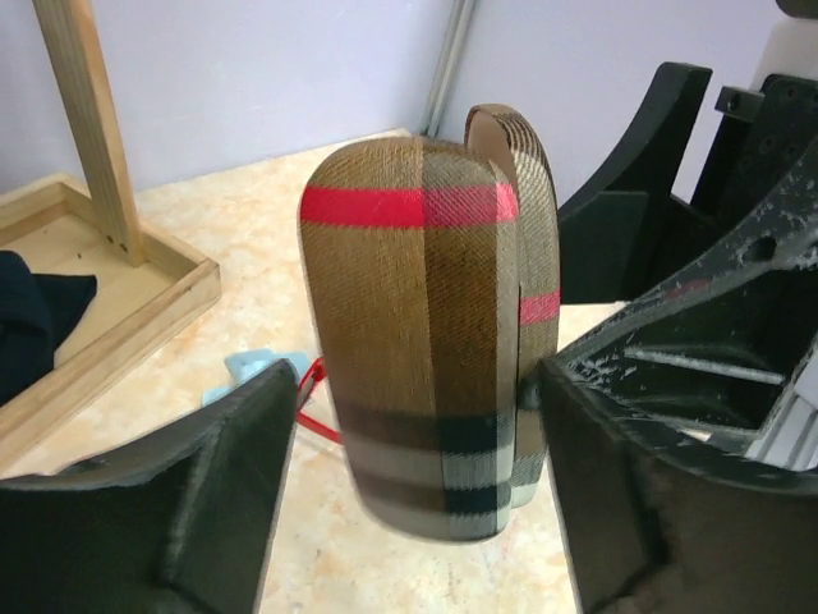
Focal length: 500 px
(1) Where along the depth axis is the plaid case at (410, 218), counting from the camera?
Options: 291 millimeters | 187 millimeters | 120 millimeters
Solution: 120 millimeters
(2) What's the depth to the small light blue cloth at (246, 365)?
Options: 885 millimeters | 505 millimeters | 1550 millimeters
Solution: 505 millimeters
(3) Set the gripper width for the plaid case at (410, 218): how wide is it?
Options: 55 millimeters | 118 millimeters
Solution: 55 millimeters
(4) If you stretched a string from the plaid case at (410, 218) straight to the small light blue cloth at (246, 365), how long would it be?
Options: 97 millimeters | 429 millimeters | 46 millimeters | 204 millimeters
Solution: 429 millimeters
